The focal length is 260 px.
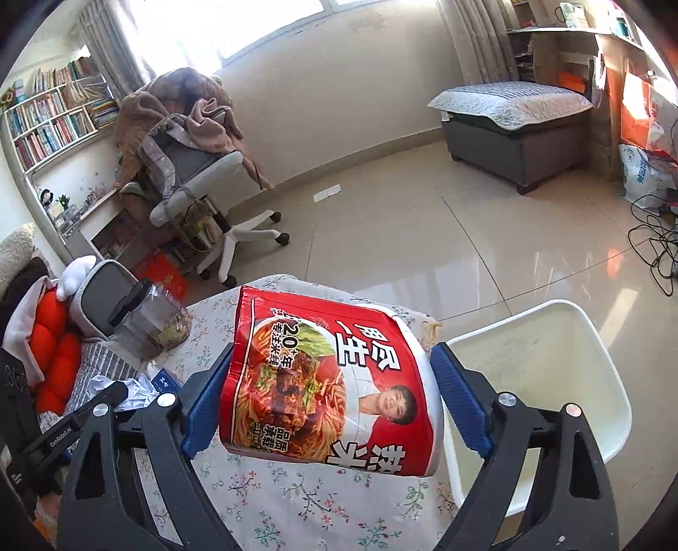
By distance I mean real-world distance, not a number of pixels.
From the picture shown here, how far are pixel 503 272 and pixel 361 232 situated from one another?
1.897 feet

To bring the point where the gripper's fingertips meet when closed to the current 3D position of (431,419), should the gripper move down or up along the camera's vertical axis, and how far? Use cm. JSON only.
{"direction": "down", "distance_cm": 1.9}

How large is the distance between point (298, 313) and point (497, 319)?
60.1 cm

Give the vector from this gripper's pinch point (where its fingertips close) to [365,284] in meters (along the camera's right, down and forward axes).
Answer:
(0.082, -0.013, 0.693)

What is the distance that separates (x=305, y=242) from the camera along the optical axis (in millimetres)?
1164

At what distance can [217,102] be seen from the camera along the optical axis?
0.973 meters

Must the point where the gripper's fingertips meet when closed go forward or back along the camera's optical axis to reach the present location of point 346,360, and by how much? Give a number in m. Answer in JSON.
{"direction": "back", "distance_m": 0.035}

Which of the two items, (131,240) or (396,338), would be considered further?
(131,240)

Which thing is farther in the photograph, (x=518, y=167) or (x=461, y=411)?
(x=518, y=167)

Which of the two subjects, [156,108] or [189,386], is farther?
[156,108]

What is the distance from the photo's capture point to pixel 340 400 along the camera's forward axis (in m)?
0.085

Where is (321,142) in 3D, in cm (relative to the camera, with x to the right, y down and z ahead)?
(-11.9, -89.5, 157.1)

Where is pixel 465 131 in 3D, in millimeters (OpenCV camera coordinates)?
(560, -646, 927)

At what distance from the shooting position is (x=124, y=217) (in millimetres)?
1209

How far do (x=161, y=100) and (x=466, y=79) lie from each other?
1.621 meters

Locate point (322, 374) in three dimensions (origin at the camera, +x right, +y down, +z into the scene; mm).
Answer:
(-6, 35, 89)

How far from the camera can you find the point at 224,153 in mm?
936

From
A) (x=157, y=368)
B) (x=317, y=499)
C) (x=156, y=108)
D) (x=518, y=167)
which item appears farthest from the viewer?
(x=156, y=108)

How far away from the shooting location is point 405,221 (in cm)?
97.9

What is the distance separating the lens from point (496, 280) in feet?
2.030

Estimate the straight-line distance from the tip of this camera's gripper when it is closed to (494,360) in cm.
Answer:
30.3

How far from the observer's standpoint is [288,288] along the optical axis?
1.701ft

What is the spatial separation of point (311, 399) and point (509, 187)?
1.133 meters

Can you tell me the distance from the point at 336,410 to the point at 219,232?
6.152ft

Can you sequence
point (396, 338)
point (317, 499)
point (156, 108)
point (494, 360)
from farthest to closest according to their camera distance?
point (156, 108), point (494, 360), point (317, 499), point (396, 338)

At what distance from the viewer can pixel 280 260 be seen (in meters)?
1.140

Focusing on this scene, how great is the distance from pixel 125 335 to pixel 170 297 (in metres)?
0.170
